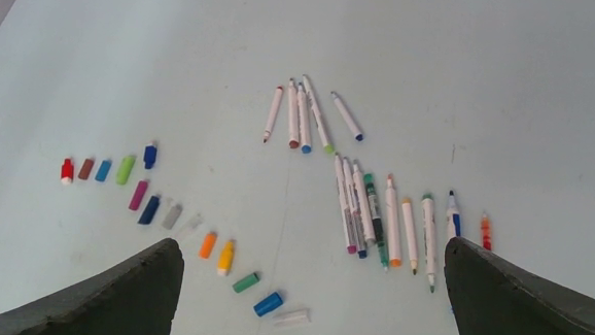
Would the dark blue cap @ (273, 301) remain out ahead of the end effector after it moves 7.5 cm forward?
yep
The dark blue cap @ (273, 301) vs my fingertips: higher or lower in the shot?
lower
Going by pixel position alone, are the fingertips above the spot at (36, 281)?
yep
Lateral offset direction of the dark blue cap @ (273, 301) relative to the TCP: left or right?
left
